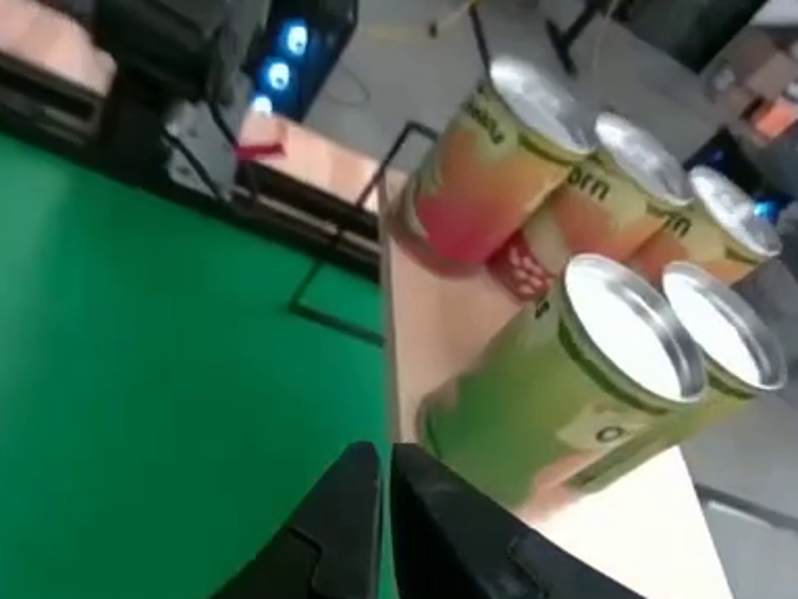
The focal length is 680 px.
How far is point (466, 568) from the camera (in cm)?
6.7
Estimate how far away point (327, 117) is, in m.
2.387
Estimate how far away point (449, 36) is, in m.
3.406
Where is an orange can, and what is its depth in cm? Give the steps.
Pixel: (516, 138)
Endpoints: (429, 267), (558, 83)
Span in the image = sqrt((558 - 429)**2 + (267 - 83)**2) = 225 px
True span ~ 11.5 cm
Depth = focal length * true span / span in the image = 680 * 11.5 / 225 = 34.8 cm
